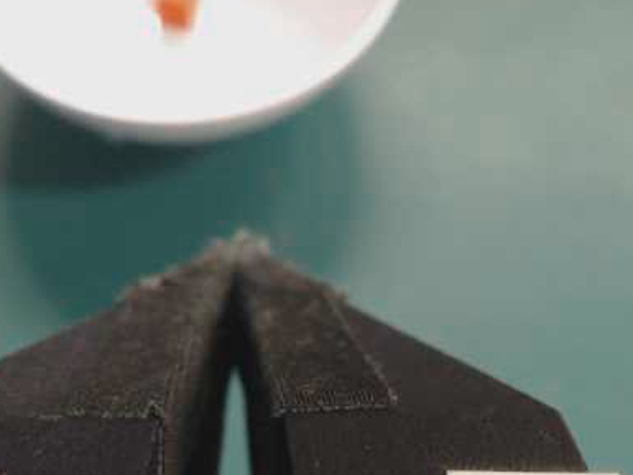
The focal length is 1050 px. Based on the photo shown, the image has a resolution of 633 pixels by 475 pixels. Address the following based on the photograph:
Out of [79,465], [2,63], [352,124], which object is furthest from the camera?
[352,124]

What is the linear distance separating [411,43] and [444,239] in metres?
0.079

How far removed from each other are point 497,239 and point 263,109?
9.9cm

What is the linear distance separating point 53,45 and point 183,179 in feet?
0.177

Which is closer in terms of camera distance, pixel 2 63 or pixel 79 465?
pixel 79 465

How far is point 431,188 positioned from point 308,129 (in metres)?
0.042

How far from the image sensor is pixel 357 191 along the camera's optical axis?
12.24 inches

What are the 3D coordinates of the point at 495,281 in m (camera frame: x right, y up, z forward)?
(0.050, -0.012, 0.296)

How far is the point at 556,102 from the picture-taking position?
1.111 ft

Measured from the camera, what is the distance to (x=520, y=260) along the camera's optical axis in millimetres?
301

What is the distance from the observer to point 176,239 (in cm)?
29.6

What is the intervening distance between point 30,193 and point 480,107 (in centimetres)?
14.2

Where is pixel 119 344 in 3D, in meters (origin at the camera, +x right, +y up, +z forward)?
(-0.019, -0.010, 0.100)

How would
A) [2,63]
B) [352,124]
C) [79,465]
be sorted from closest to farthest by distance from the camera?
1. [79,465]
2. [2,63]
3. [352,124]

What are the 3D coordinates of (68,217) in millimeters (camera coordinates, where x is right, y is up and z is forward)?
(-71, 6, 297)

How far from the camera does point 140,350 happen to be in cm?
9.8

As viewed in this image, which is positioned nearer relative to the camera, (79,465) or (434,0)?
(79,465)

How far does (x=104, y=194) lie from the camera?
303 mm

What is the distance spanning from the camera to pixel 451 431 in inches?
3.23

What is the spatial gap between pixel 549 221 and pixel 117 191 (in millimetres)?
126

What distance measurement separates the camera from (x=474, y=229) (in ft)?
1.006

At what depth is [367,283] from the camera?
0.292m

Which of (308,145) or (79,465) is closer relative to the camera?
(79,465)
